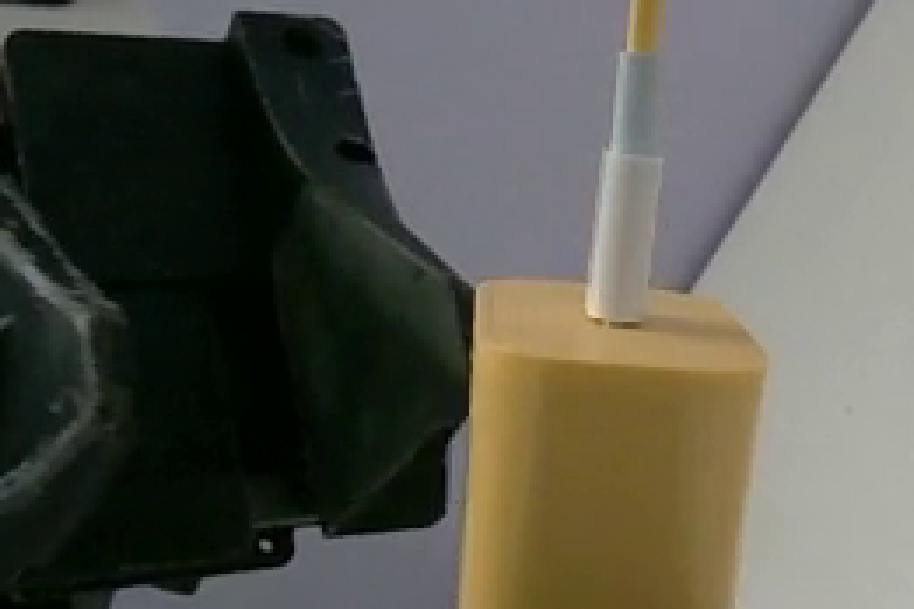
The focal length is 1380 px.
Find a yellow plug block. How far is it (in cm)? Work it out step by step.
Position in the image: (614, 432)
Edges: (465, 528), (741, 545)
Size in pixels = sqrt((741 - 465)**2 + (545 - 528)**2) = 277 px
Physical size ~ 2.6 cm
Depth = focal length * physical size / size in pixels = 1380 * 2.6 / 277 = 13.0 cm
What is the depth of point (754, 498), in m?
0.666
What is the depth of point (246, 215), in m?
0.252
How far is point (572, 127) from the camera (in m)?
0.772
